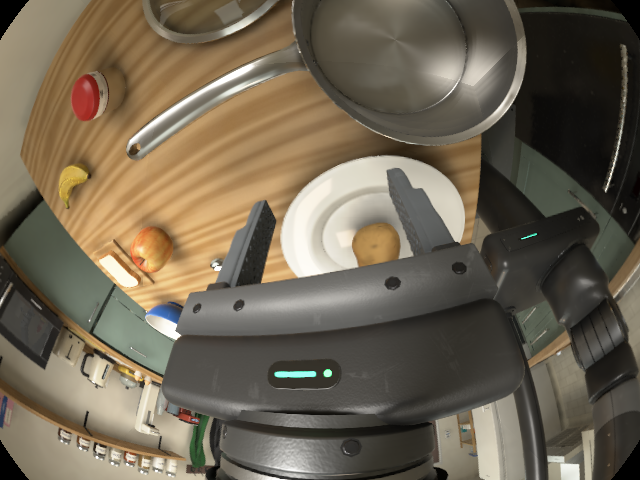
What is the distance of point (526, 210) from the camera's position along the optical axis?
1.303 ft

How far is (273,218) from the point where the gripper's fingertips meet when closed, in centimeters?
4.2

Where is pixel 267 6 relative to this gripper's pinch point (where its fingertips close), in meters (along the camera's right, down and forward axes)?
(-0.054, -0.187, -0.025)

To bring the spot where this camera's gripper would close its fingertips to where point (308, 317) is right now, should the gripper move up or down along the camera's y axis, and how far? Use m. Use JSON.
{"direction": "down", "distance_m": 0.052}

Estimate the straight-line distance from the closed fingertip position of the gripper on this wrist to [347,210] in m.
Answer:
0.148

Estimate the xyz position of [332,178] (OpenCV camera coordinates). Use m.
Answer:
(0.014, -0.068, 0.246)

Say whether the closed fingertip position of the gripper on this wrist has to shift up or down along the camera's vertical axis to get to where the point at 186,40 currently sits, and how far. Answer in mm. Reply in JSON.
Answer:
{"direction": "up", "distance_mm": 175}

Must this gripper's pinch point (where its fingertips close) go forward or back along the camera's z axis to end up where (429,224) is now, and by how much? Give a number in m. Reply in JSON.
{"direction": "back", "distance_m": 0.062}

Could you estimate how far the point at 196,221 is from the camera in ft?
1.048

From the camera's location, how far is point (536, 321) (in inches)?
30.76

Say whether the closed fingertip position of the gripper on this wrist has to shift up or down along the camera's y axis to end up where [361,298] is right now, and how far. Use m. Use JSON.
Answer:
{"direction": "down", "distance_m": 0.046}

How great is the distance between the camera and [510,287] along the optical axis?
31.8cm

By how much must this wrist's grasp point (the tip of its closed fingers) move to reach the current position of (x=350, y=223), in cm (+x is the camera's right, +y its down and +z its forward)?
(3.7, 0.7, 15.9)

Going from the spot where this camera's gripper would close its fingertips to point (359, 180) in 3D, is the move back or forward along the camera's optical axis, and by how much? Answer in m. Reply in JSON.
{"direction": "forward", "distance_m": 0.097}

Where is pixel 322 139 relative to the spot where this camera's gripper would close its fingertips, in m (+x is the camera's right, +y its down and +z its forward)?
(-0.002, -0.083, 0.086)

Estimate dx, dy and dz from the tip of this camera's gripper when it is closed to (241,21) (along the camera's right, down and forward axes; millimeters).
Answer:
(-79, -177, -17)

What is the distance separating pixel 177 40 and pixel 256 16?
0.089 meters

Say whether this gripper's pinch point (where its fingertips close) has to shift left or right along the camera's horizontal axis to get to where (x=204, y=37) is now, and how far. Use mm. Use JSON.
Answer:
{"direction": "left", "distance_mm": 120}
